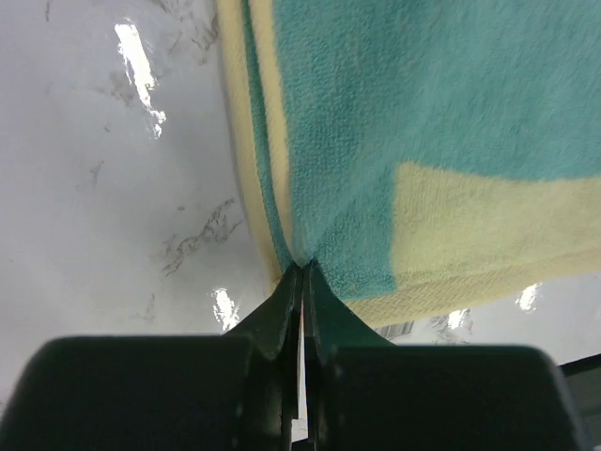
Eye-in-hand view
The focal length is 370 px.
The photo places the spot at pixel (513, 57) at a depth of 12.5 cm.
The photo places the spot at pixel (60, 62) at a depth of 9.9 cm.
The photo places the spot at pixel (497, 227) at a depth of 16.2 cm.
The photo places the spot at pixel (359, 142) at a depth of 12.7 cm.
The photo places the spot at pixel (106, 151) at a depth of 11.3 cm.
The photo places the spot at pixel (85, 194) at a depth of 11.8 cm.
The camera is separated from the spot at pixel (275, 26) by 10.6 cm.
